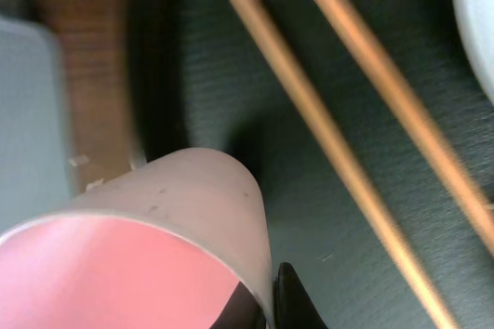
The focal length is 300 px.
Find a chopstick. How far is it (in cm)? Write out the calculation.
Location: (364, 46)
Edge pixels: (435, 171), (456, 156)
Size in the image = √((456 - 435)² + (171 - 156)²) = 26 px
True size ≈ 1.0 cm
Distance from the camera = focal length × true size / size in the image = 300 × 1.0 / 26 = 11.5 cm
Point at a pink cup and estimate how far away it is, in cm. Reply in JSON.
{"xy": [130, 264], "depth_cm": 11.6}
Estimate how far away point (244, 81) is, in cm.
14.6
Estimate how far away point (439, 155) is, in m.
0.126
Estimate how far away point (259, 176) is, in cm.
15.9
